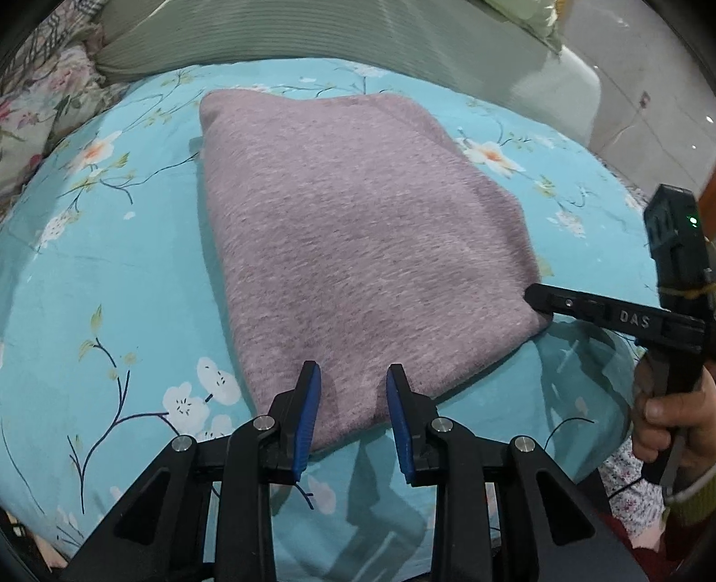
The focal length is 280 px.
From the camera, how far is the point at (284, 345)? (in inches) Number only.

4.6

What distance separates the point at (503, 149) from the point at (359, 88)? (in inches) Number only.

10.1

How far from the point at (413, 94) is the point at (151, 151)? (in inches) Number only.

17.1

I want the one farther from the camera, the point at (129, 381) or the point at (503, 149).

point at (503, 149)

